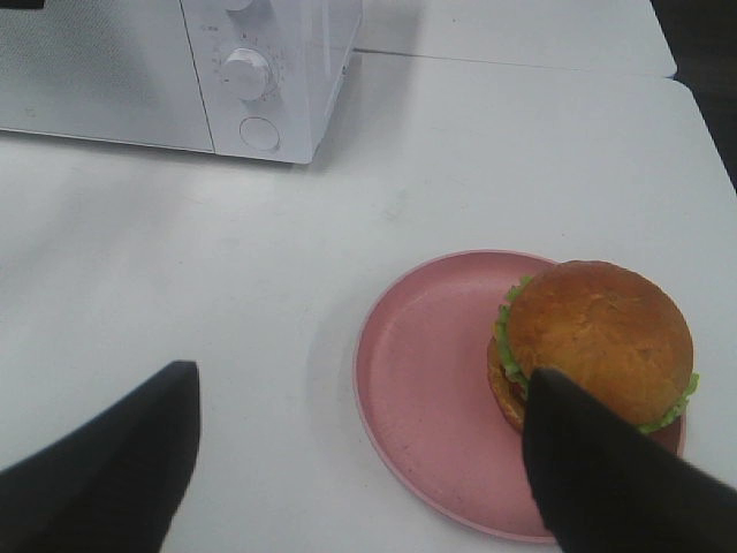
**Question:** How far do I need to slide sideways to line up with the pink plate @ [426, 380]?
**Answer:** 44 mm to the right

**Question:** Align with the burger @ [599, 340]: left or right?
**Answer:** right

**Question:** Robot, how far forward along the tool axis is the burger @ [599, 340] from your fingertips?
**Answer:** 173 mm

